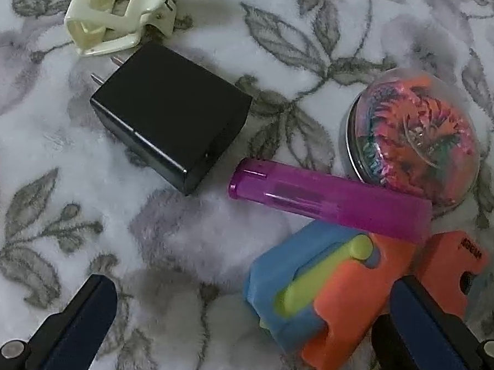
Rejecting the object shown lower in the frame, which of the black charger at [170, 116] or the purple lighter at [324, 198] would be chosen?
the black charger
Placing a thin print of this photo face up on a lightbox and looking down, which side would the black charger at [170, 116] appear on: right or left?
left
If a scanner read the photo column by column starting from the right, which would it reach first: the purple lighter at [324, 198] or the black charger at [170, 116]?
the purple lighter
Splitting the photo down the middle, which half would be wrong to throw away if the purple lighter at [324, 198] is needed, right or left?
right
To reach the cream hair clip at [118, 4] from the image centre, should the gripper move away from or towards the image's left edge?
towards
